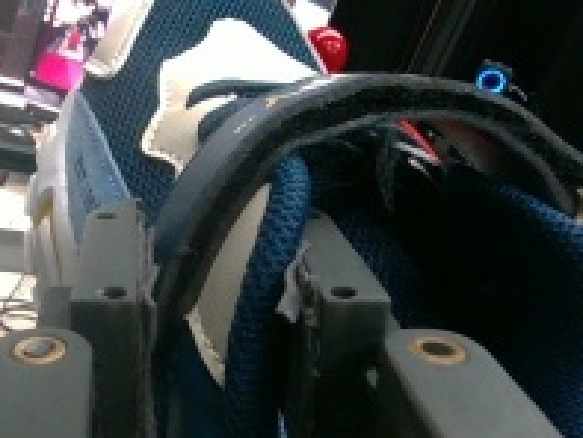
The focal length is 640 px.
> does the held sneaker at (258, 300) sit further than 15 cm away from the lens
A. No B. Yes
A
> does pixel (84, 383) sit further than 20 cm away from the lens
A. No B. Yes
A
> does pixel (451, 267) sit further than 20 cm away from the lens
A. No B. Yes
A
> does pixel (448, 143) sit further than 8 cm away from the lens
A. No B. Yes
B
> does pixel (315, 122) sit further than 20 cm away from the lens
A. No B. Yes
A
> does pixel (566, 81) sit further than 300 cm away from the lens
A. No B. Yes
A
